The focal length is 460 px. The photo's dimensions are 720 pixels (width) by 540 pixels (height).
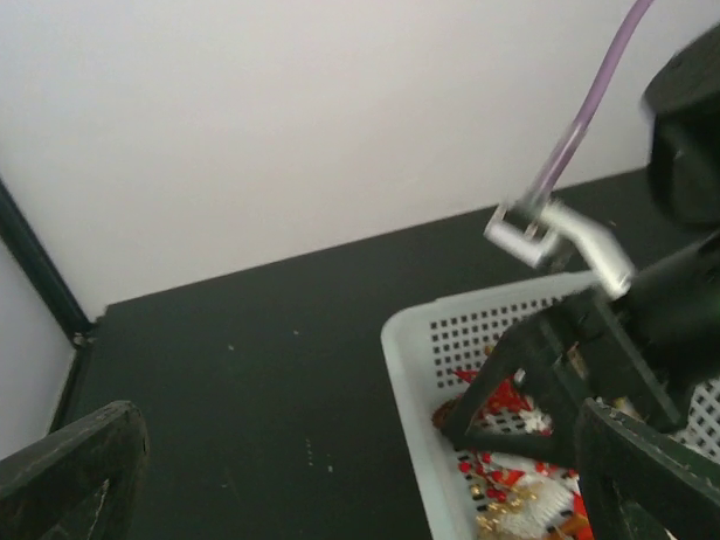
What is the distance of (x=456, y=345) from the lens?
0.462m

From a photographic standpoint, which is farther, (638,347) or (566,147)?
(566,147)

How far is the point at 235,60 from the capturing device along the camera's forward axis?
1.899ft

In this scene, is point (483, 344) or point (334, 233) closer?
point (483, 344)

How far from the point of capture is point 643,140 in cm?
82.8

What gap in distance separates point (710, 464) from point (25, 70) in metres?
0.689

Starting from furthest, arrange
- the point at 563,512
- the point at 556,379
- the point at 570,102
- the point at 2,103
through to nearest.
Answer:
the point at 570,102, the point at 2,103, the point at 563,512, the point at 556,379

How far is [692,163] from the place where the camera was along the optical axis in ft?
0.541

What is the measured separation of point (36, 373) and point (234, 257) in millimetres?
303

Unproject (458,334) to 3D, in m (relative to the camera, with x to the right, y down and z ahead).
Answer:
(0.098, 0.064, 0.454)

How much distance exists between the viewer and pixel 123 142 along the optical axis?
59.5 cm

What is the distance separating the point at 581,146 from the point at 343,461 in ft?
2.202

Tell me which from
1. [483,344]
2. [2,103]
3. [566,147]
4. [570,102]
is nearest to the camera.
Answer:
[566,147]

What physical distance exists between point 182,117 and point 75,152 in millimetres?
144

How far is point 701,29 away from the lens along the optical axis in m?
0.737

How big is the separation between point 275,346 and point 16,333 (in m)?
0.325

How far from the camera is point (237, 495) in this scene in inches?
16.80

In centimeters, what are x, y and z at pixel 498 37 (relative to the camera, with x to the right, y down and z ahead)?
(20.0, -33.4, 65.5)

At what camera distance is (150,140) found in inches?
23.72

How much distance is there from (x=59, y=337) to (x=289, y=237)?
369 mm

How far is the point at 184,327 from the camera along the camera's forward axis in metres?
0.642

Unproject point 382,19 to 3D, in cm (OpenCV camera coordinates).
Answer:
(3.0, -33.0, 60.0)

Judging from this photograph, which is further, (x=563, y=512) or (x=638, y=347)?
(x=563, y=512)
